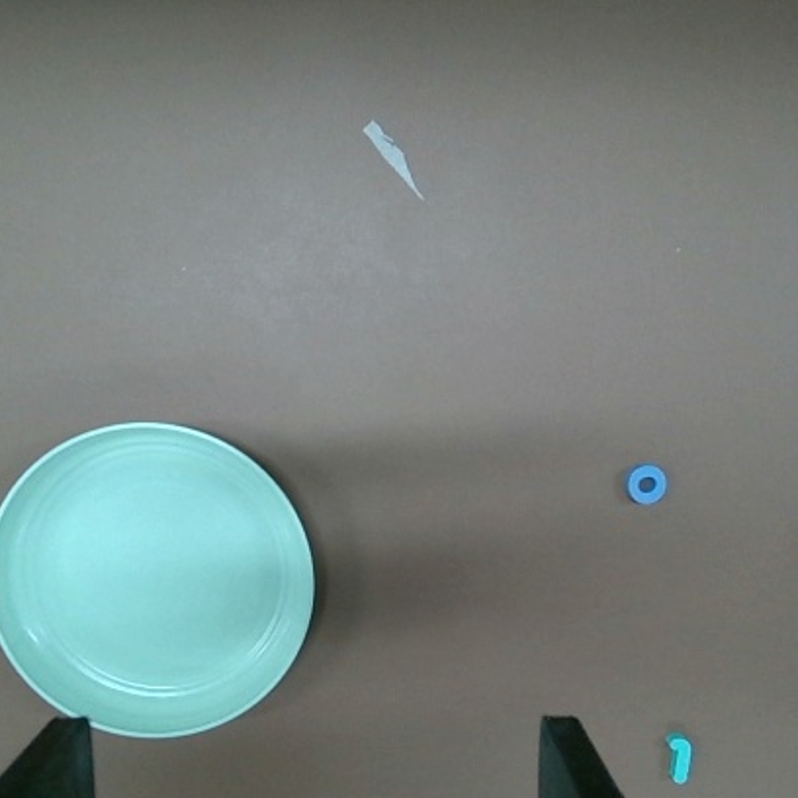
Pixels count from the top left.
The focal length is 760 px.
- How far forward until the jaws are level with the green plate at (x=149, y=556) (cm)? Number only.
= 31.2
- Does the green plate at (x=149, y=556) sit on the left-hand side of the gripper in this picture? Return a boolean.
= True
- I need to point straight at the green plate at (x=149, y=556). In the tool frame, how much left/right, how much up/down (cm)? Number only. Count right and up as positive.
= [-12.7, -3.5]
